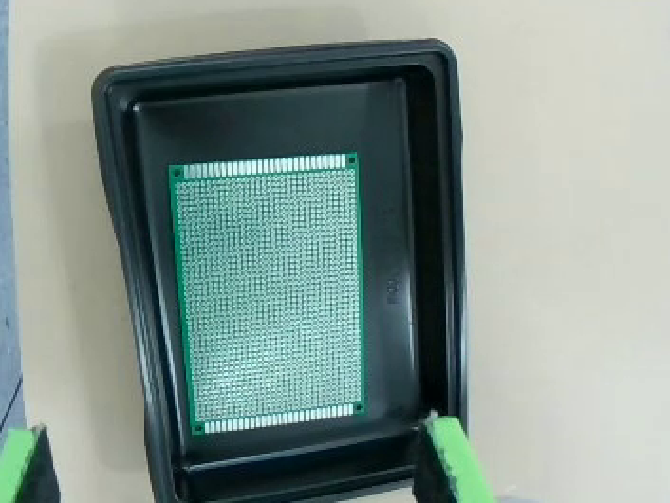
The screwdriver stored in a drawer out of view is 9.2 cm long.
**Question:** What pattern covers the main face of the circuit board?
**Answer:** It is covered with a dense, regular grid of small dots or holes.

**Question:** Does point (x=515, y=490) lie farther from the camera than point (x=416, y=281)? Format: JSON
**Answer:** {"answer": true}

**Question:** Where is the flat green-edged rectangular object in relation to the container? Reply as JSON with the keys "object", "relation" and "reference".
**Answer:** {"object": "green-edged board", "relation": "in", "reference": "black tray"}

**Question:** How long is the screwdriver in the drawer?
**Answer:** 9.2 cm

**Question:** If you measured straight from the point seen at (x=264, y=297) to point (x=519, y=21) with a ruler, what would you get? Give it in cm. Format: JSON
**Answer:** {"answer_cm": 17.1}

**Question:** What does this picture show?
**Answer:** A green perforated circuit board lies in a black plastic tray on a beige surface, with bright green-tipped gripper fingers at the bottom edge.

